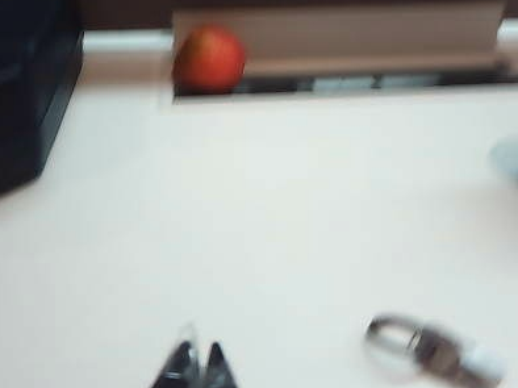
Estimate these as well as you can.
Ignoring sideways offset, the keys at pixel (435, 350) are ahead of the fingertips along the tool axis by 6.1 inches.
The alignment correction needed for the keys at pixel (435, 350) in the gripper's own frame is 4.0 inches right and 6.9 inches down.
